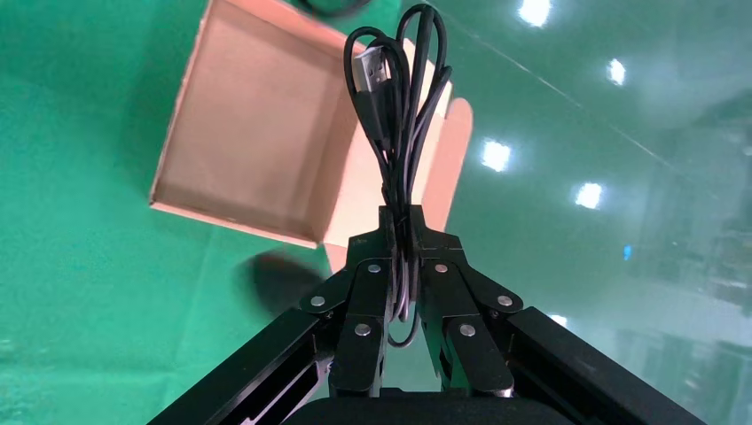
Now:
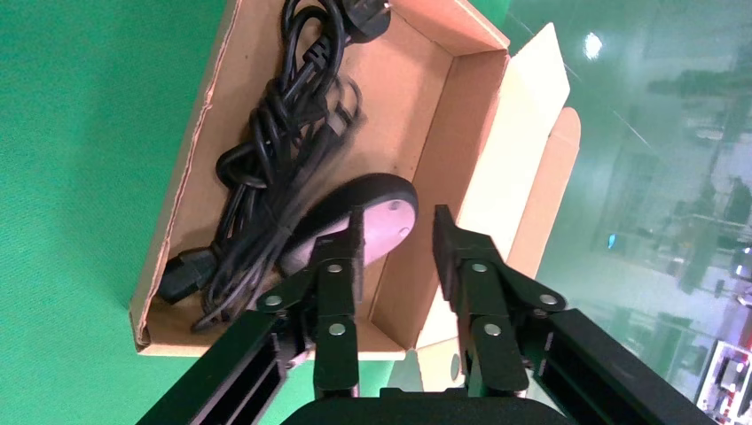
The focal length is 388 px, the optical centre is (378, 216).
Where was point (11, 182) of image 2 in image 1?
[103, 128]
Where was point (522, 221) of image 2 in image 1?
[428, 179]
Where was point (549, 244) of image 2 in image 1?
[459, 200]
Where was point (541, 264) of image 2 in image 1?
[454, 215]
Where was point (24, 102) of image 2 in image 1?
[110, 92]
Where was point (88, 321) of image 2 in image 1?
[133, 201]
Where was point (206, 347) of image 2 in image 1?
[188, 210]
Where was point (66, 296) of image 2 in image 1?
[124, 185]
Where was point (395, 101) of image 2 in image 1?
[308, 93]
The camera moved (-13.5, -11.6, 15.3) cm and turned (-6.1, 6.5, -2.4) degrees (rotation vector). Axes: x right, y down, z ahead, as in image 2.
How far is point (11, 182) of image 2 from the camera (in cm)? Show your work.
In image 1: (103, 128)
Lens distortion: small
Without the rotation = (103, 128) rotated by (6.1, -6.5, 2.4) degrees = (25, 58)
Shift in y = 58 − 182 = -124 px
Pixels from centre = 58 − 216 = -158 px
Depth = (focal length × move down − pixels from centre × move ahead) ÷ shift = (388 × (-11.6) − (-158) × 15.3) ÷ (-124) = (-4500.8 − (-2417.4)) ÷ (-124) = -2083.4 ÷ (-124) = 16.8 cm
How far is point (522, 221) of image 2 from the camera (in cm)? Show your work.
In image 1: (428, 179)
Lens distortion: small
Without the rotation = (428, 179) rotated by (6.1, -6.5, 2.4) degrees = (386, 138)
Shift in x = 386 − 522 = -136 px
Pixels from centre = 386 − 378 = 8 px
Depth = (focal length × move right − pixels from centre × move ahead) ÷ shift = (388 × (-13.5) − 8 × 15.3) ÷ (-136) = (-5238 − 122.4) ÷ (-136) = -5360.4 ÷ (-136) = 39.4 cm
